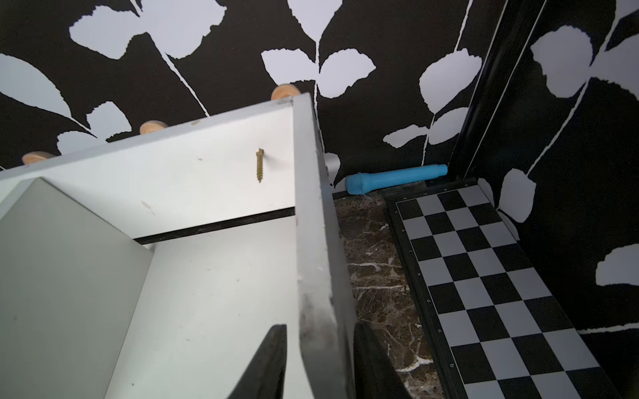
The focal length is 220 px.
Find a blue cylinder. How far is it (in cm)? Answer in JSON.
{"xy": [393, 180], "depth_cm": 51.4}
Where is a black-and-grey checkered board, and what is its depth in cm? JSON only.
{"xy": [484, 276], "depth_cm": 34.7}
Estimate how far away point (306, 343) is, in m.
0.064
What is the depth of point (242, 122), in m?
0.139
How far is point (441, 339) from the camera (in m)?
0.316
